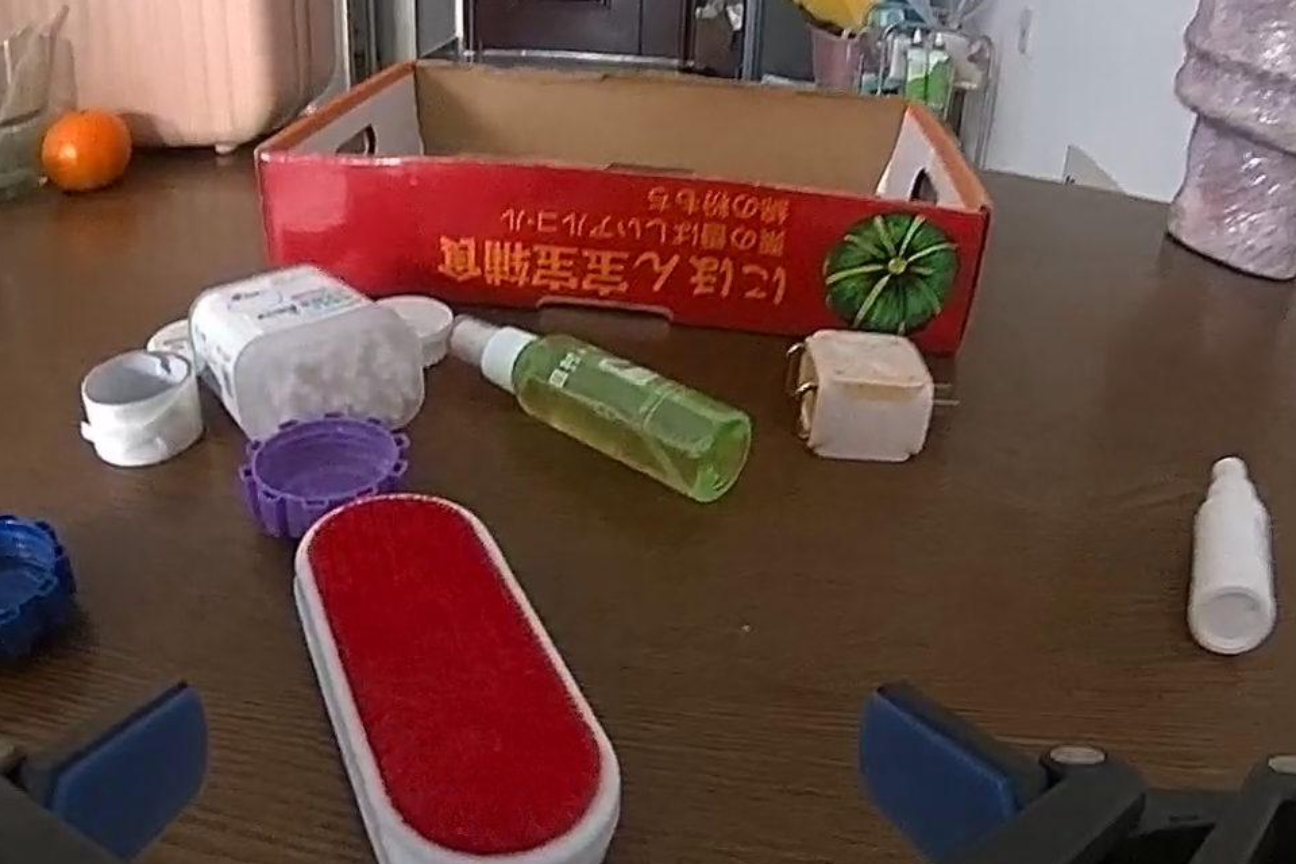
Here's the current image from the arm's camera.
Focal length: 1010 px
Determine the physical width of the green bottle at pixel 604,401.
Answer:
approx. 3.2 centimetres
Could you estimate how far the small white bottle at pixel 1234,554 is from the camera?
Answer:
approx. 26.5 centimetres
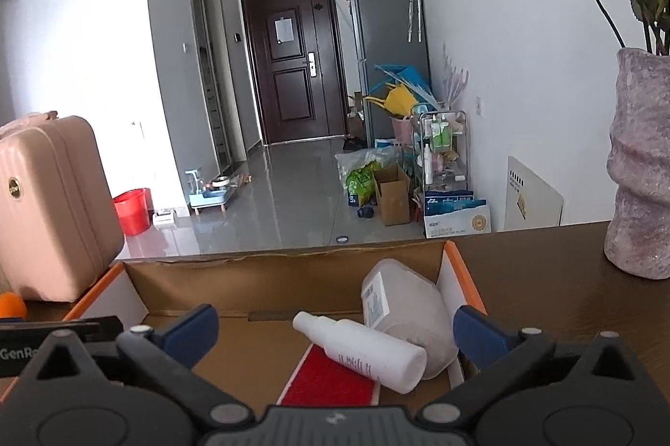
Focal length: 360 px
Determine the physical width of the white plastic bottle at pixel 380,357.
Answer:
approx. 2.7 centimetres
Could you estimate how far the white plastic bottle at pixel 380,357 is from the camera?
Answer:
approx. 19.0 centimetres
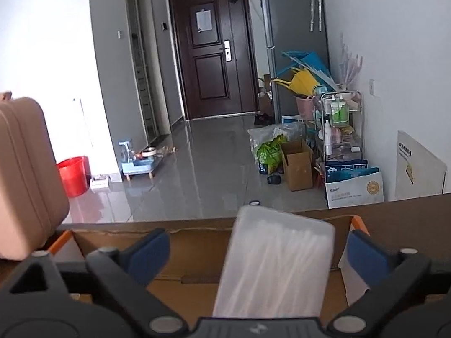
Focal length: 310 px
Determine the physical width of the box at pixel 296,154.
Answer:
approx. 19.4 centimetres
Could you estimate how far the box at pixel 296,154 is from the camera?
Answer:
approx. 209.3 centimetres
